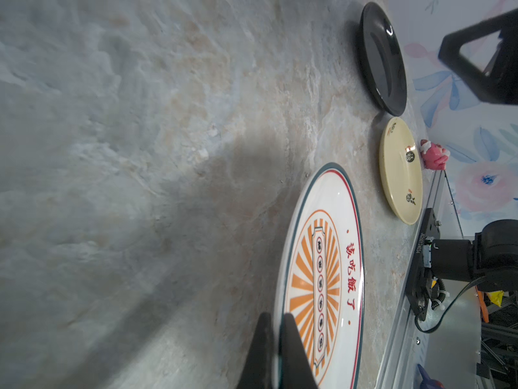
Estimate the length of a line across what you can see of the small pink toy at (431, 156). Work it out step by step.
True size ~ 4.8 cm
Opposite edges: (428, 168), (436, 144)
Size in pixels = sqrt((436 - 428)**2 + (168 - 144)**2) = 25 px
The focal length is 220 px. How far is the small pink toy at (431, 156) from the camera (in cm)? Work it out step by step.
Depth = focal length * true size / size in pixels = 220 * 4.8 / 25 = 42.2 cm
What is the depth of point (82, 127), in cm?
9.9
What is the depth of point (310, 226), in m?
0.15
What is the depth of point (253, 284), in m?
0.15
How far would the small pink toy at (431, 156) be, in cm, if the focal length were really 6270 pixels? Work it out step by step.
Depth = focal length * true size / size in pixels = 6270 * 4.8 / 25 = 1203.8 cm
